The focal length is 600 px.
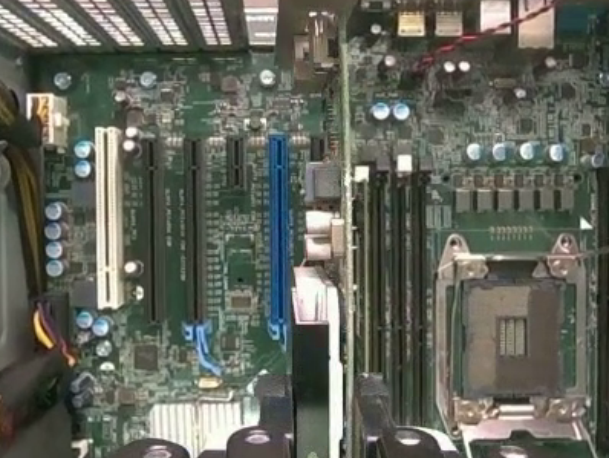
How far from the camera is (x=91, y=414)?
0.295 m

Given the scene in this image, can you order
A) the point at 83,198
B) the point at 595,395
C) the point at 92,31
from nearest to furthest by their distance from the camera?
the point at 92,31 → the point at 83,198 → the point at 595,395

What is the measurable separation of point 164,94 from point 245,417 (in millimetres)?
162

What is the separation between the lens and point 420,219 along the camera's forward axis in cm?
29.5

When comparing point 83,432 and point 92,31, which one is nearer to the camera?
point 92,31

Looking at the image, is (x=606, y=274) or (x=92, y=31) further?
(x=606, y=274)

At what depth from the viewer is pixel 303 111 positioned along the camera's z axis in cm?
29.4

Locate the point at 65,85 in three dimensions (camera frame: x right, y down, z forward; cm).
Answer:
(-11.7, -7.0, 28.7)

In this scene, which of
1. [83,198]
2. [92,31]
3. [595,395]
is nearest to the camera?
[92,31]

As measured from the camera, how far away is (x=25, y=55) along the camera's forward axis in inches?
11.04

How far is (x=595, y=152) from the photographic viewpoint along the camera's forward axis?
0.989 feet

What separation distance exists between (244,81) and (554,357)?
0.674 ft

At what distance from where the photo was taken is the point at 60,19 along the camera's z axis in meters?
0.233

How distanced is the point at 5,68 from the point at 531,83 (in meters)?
0.250

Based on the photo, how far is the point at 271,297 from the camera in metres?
0.290

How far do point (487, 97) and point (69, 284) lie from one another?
0.738 ft

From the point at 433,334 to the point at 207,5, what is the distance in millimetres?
186

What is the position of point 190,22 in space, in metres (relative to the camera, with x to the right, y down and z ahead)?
(-0.047, -0.085, 0.243)

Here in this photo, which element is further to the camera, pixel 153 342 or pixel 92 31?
pixel 153 342

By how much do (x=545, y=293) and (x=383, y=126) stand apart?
0.115 metres

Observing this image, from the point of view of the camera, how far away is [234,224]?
0.295 metres

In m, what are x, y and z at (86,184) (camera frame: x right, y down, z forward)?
(-0.104, -0.021, 0.285)

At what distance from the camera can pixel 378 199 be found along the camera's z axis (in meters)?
0.292
